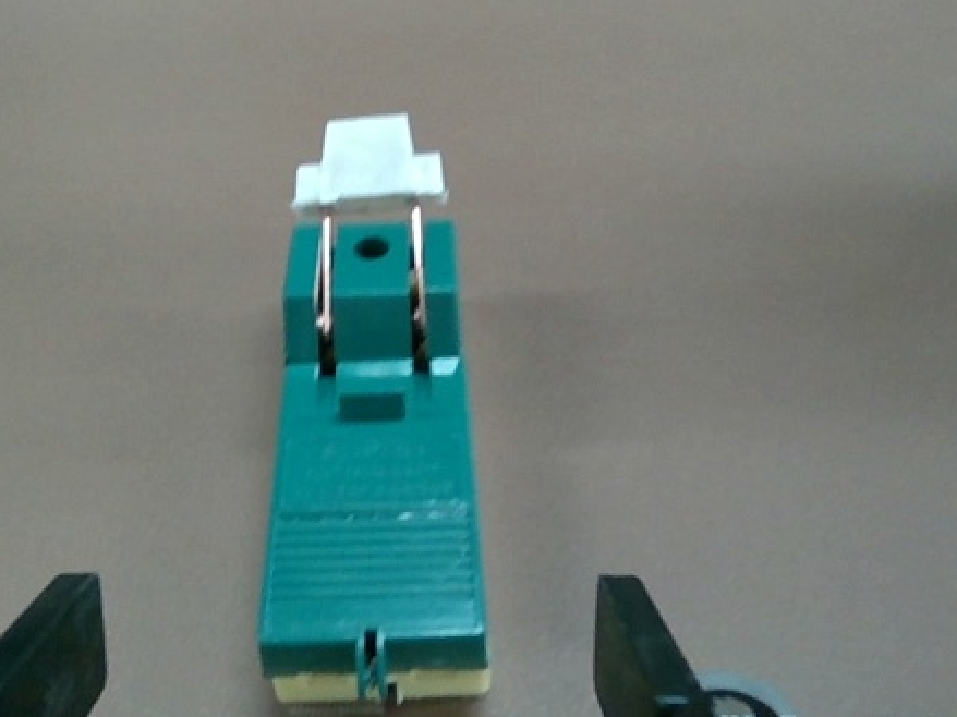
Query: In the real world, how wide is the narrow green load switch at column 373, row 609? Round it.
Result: 4 centimetres.
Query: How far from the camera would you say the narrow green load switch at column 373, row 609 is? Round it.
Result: 16 centimetres.
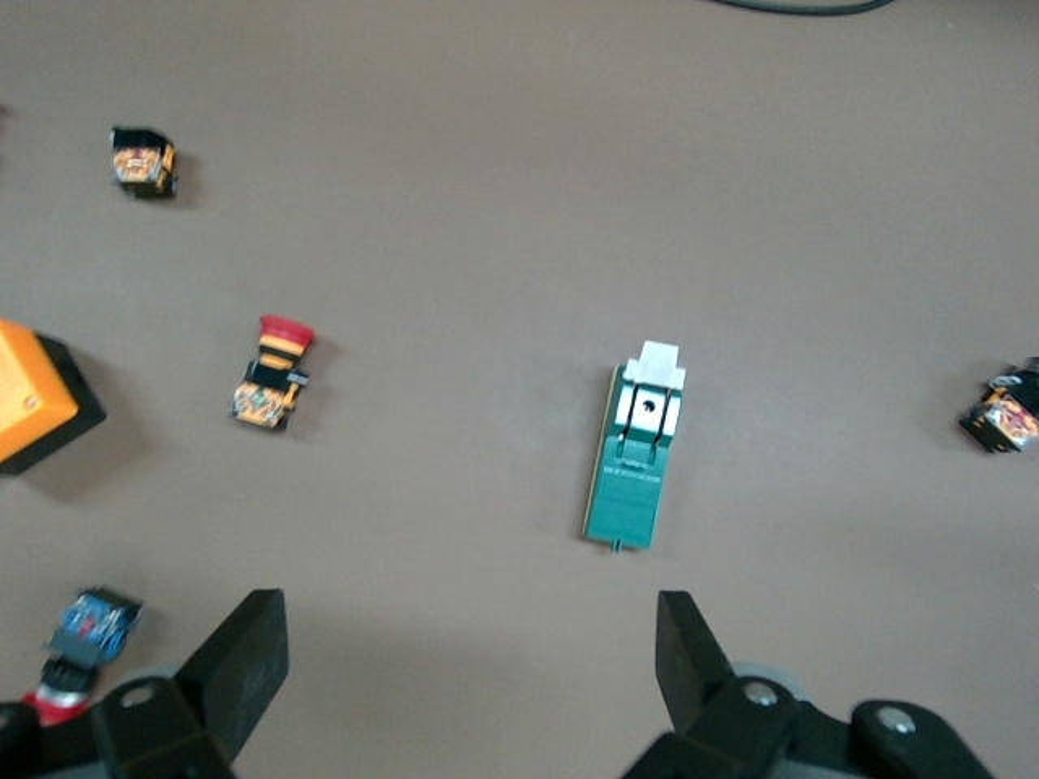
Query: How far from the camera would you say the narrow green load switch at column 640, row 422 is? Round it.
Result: 40 centimetres.
